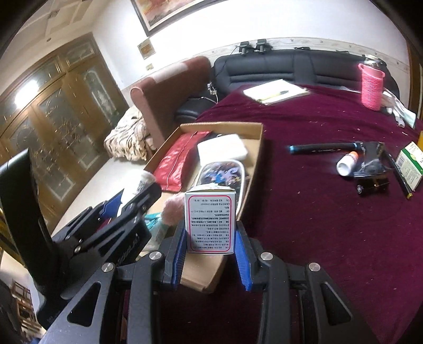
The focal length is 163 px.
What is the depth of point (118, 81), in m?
2.344
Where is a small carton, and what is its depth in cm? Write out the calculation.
Pixel: (210, 220)
Endpoints: (184, 218), (235, 219)
Apparent size = √((235 - 184)² + (219 - 218)²) = 51 px
True size ≈ 3.4 cm
Distance from the camera = focal length × true size / apparent size = 163 × 3.4 / 51 = 10.9 cm
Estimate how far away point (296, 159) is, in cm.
25.6
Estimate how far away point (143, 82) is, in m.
1.035
